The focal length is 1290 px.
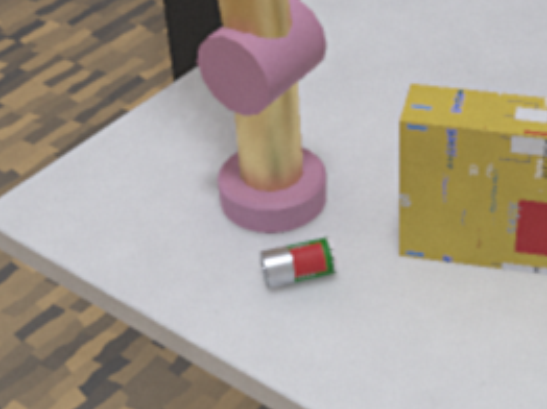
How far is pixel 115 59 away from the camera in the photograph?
2840mm

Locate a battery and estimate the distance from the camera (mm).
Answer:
[297, 261], 1099 mm

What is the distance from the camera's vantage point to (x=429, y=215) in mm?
1098

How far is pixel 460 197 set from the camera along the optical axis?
1.076 metres

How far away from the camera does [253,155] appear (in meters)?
1.141

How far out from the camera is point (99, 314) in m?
2.233

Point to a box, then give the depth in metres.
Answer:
[531, 182], 1.047 metres

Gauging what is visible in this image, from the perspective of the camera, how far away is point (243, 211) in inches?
45.69

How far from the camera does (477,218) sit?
108.6cm

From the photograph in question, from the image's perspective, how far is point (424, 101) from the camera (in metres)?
1.060

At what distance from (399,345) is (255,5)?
0.988 ft

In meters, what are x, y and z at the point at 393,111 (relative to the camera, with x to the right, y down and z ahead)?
(0.122, -0.095, 1.306)

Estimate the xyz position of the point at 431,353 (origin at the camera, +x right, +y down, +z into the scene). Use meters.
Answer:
(0.128, 0.122, 1.046)
